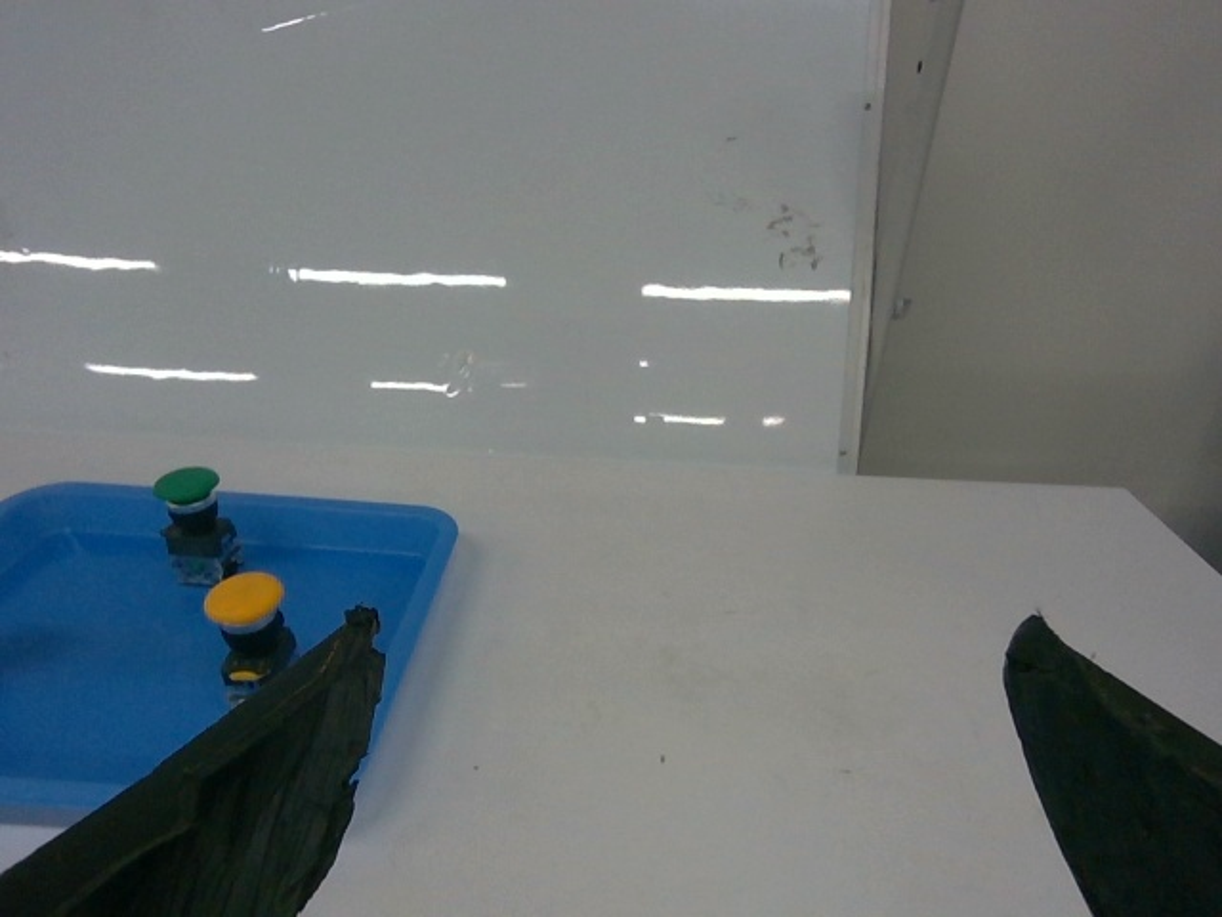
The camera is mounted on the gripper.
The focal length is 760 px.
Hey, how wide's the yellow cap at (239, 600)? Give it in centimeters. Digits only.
3.9
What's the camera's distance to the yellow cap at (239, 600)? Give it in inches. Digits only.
15.5
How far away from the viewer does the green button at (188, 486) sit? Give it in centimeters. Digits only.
48.3
